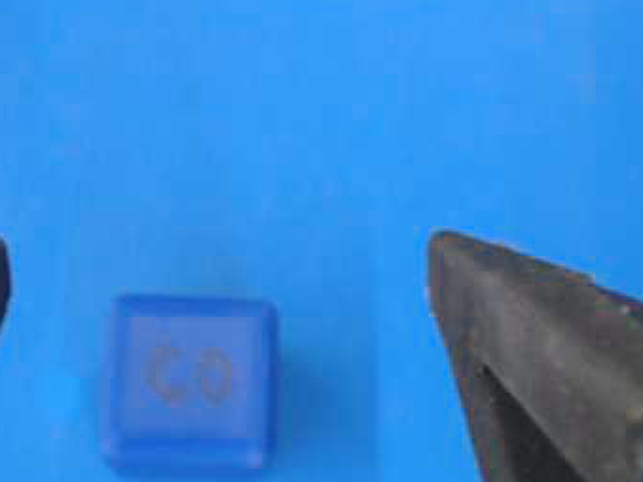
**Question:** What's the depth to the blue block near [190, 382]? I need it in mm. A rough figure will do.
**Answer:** 281 millimetres.

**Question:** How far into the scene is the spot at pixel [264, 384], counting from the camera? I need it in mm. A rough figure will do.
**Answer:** 283 millimetres.

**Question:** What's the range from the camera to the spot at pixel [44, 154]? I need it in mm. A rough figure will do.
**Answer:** 337 millimetres.

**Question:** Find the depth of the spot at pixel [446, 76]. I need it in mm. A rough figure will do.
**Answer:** 360 millimetres.

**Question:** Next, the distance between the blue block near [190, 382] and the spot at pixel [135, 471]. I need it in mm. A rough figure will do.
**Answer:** 36 millimetres.

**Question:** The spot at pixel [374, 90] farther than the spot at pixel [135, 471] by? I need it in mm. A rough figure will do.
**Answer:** 54 millimetres.

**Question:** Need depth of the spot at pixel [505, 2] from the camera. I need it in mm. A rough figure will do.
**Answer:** 370 millimetres.

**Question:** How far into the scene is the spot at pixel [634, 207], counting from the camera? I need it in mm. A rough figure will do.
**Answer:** 356 millimetres.

